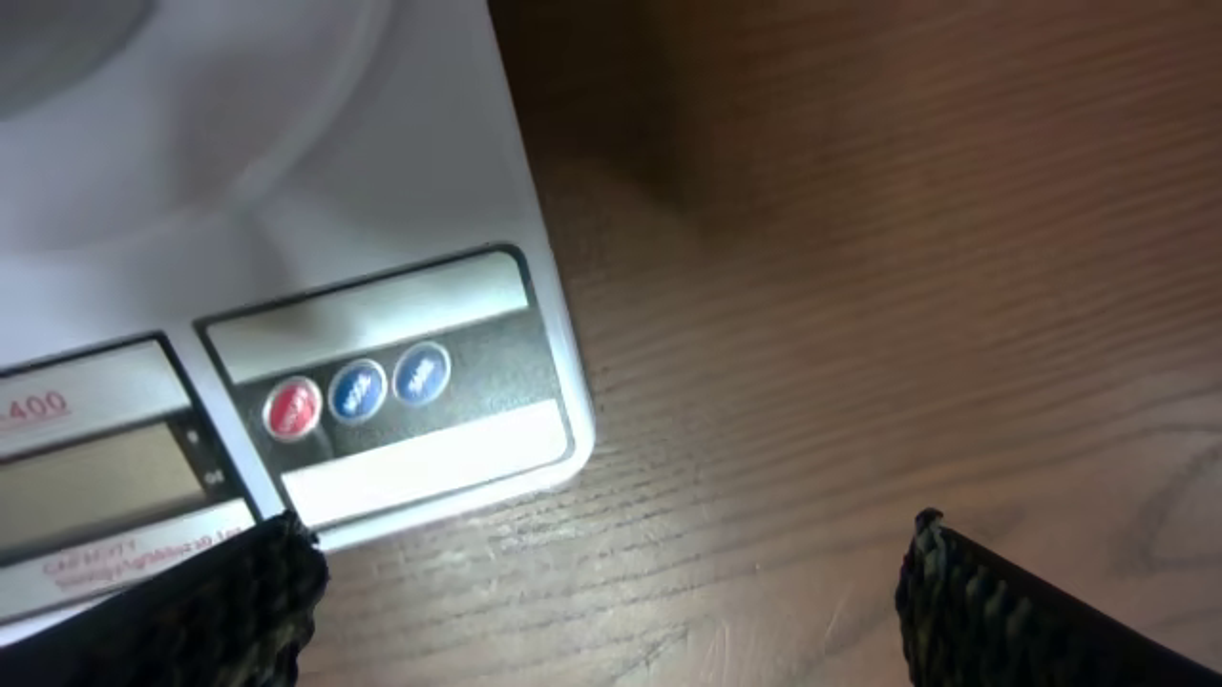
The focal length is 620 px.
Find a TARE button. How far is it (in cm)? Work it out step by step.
Position in the image: (358, 384)
Opposite edges: (334, 416), (381, 368)
Size in pixels = √((381 - 334)² + (416 - 368)²) = 67 px
Physical size ≈ 1.5 cm
Distance = focal length · physical size / size in pixels = 620 · 1.5 / 67 = 13.9 cm
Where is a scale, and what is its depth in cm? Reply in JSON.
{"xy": [287, 342], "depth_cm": 12.9}
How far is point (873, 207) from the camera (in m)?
0.167
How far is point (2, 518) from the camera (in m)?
0.128
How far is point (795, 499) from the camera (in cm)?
18.3
